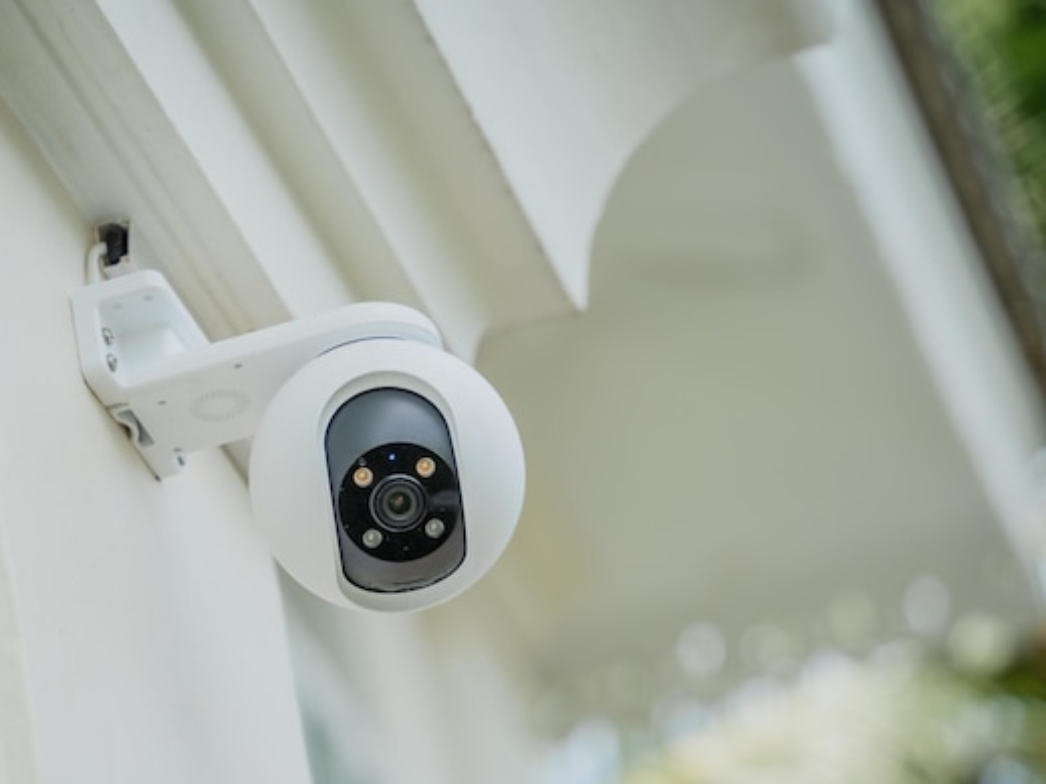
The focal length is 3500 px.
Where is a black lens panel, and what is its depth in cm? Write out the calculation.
Position in the image: (400, 502)
Opposite edges: (339, 514), (458, 490)
Size in pixels = √((458 − 339)² + (514 − 490)²) = 121 px
True size ≈ 4.1 cm
Distance from the camera = focal length × true size ÷ size in pixels = 3500 × 4.1 ÷ 121 = 118.6 cm
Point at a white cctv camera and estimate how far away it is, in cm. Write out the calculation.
Position in the image: (323, 436)
Opposite edges: (73, 307), (512, 529)
Size in pixels = √((512 − 73)² + (529 − 307)²) = 492 px
True size ≈ 16.8 cm
Distance from the camera = focal length × true size ÷ size in pixels = 3500 × 16.8 ÷ 492 = 119.5 cm
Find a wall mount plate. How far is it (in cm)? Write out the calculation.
Position in the image: (202, 371)
Opposite edges: (85, 371), (440, 339)
Size in pixels = √((440 − 85)² + (371 − 339)²) = 356 px
True size ≈ 13.3 cm
Distance from the camera = focal length × true size ÷ size in pixels = 3500 × 13.3 ÷ 356 = 130.8 cm
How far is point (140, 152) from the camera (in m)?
1.334
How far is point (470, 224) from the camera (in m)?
1.498
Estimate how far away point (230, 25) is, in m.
1.361
